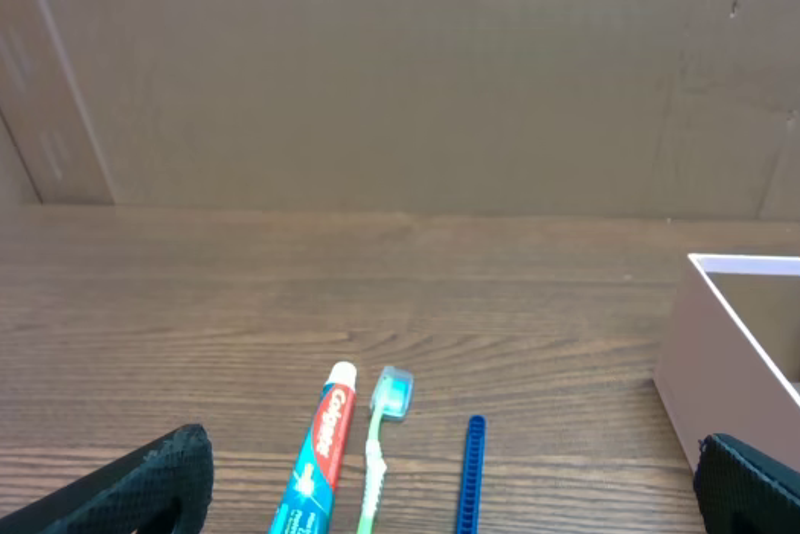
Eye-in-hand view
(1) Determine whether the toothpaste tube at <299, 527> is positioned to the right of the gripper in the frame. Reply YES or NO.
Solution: NO
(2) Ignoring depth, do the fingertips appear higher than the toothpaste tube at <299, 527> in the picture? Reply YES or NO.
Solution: YES
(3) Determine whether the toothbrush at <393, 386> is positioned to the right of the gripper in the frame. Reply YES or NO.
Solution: NO
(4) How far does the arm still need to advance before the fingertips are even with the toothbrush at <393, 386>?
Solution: About 196 millimetres
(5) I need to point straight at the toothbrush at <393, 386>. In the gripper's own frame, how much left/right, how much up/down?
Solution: Left: 43 millimetres / down: 141 millimetres
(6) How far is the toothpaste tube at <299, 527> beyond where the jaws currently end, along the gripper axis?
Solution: About 93 millimetres
